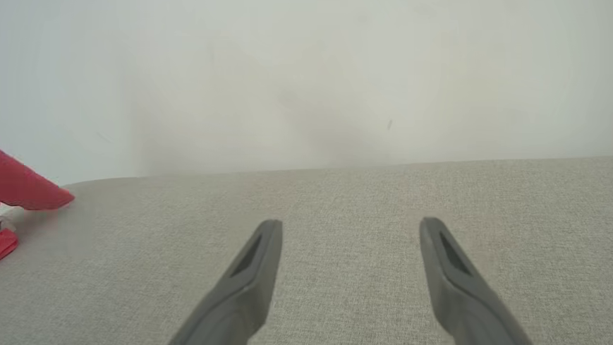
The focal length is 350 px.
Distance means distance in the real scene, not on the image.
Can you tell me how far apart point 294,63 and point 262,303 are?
0.514 meters

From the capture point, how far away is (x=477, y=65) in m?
0.463

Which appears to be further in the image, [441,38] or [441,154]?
[441,154]

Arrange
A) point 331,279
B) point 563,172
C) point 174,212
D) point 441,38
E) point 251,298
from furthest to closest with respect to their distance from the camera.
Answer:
1. point 441,38
2. point 174,212
3. point 563,172
4. point 331,279
5. point 251,298

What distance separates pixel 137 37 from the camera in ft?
2.107

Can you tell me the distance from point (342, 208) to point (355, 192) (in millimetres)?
35

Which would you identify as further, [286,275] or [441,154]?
[441,154]

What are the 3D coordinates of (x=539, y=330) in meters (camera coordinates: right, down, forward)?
(0.129, 0.087, 0.163)

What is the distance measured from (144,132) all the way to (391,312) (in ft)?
2.174

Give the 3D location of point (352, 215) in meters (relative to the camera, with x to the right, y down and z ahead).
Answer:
(0.042, 0.039, 0.314)

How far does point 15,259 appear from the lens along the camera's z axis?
1.319ft

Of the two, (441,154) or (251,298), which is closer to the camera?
(251,298)

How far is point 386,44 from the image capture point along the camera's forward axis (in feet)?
1.636

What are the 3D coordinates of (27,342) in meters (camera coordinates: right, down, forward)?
(-0.211, 0.129, 0.271)

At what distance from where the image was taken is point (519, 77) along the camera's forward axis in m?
0.448

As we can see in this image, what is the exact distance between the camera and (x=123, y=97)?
0.711 metres

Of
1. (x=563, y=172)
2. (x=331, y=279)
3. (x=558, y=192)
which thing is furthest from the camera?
(x=563, y=172)

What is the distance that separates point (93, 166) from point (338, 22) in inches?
24.98

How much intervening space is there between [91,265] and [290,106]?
364 mm

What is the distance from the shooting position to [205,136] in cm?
68.4

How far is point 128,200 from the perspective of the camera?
478mm

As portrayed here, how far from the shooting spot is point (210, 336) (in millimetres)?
69

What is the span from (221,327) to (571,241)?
9.93 inches
